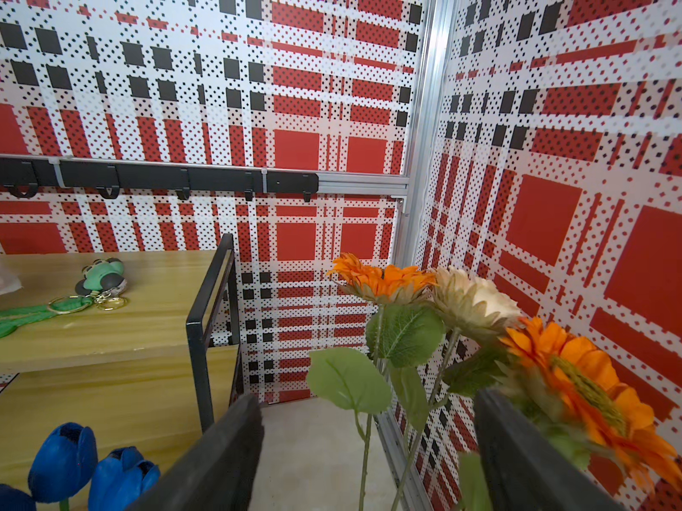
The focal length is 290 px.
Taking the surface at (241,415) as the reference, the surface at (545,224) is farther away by 0.182 m.
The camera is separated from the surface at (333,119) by 0.451 m.
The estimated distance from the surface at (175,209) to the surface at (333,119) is 0.277 m.
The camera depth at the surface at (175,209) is 0.465 m.
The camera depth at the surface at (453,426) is 0.441 m.
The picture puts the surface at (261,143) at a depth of 0.446 m.
